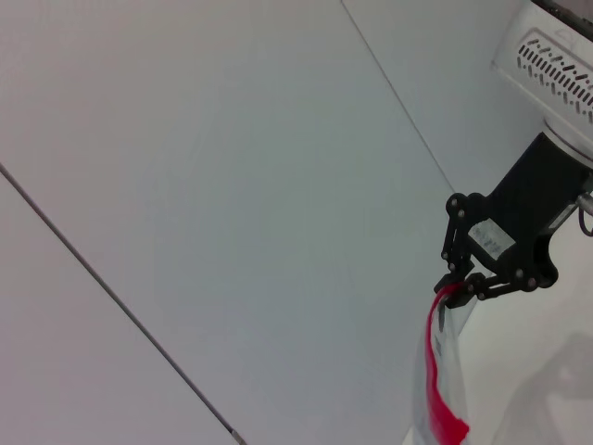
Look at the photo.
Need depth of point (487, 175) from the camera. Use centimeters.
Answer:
71.6
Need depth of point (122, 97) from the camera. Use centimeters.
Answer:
43.2
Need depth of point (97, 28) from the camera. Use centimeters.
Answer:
42.5
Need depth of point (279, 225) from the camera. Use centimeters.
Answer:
51.2
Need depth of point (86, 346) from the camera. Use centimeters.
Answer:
39.6
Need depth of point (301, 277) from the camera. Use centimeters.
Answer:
52.1
